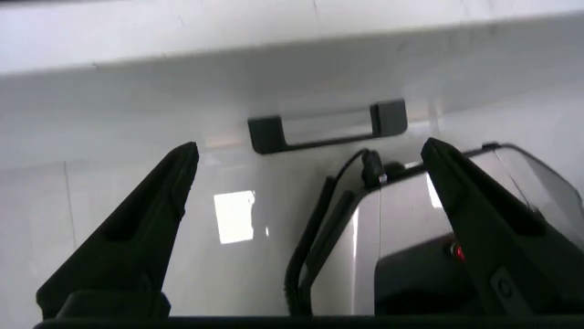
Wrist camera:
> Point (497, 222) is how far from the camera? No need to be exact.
8 cm.
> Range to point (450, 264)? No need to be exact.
43 cm.
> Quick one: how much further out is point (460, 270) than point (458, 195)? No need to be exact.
33 cm.
